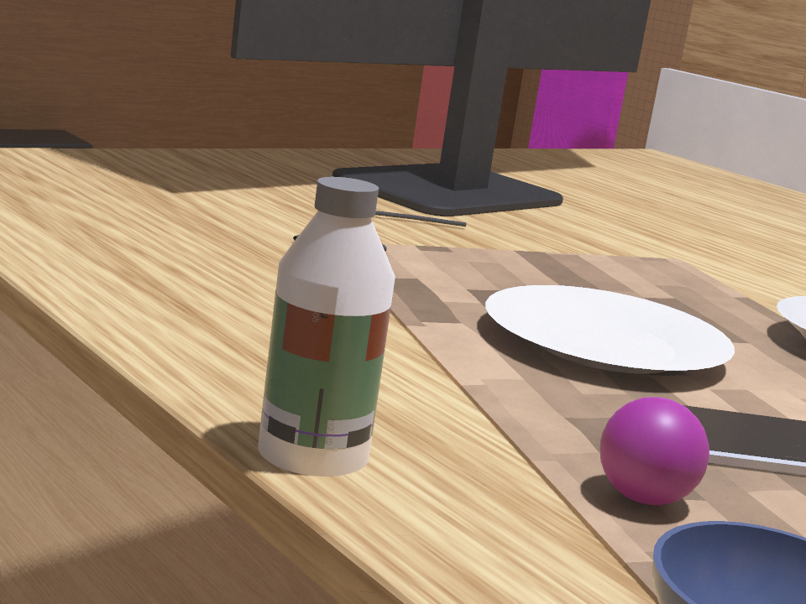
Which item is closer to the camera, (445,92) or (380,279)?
(380,279)

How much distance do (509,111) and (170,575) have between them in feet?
10.696

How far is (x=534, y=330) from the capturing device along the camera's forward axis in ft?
2.791

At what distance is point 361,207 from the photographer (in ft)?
1.877

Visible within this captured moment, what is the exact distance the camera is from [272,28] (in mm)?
1063

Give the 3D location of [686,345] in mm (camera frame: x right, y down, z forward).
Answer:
(202, 31, 856)

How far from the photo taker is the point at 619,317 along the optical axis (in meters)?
0.903

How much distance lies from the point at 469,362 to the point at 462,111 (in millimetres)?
520

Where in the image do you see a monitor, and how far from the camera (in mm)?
(476, 79), 1235 mm

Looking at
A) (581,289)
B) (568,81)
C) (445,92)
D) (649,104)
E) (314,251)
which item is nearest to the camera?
(314,251)

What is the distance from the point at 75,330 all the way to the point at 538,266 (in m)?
0.441

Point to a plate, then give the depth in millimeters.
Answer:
(609, 329), 880 millimeters

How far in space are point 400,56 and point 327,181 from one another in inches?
24.93

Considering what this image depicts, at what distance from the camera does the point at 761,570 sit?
51.7cm

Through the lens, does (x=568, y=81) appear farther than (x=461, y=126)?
Yes

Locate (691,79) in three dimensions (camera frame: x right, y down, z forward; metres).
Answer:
(0.423, -0.327, 1.758)

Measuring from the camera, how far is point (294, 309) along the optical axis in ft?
1.891

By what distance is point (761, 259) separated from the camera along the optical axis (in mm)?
1203

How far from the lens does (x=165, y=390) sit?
0.673m
